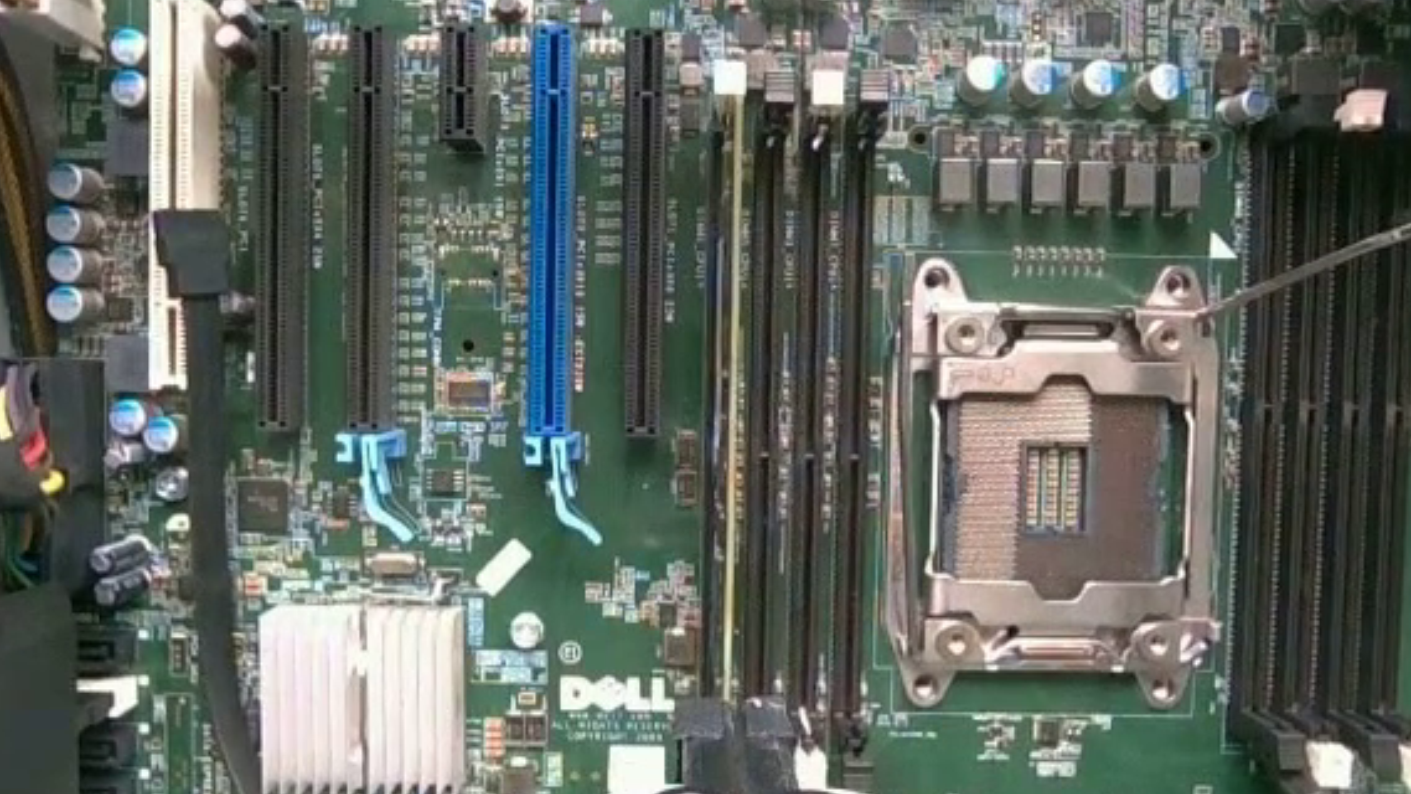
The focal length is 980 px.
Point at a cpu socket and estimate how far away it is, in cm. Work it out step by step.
Location: (1052, 428)
Edge pixels: (1052, 670), (1055, 305)
Span in the image = sqrt((1055 - 1052)^2 + (670 - 305)^2) = 365 px
Actual span: about 8.4 cm
Depth = focal length * actual span / span in the image = 980 * 8.4 / 365 = 22.6 cm
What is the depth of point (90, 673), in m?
0.226
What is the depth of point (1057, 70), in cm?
22.3
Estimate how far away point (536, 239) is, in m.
0.215
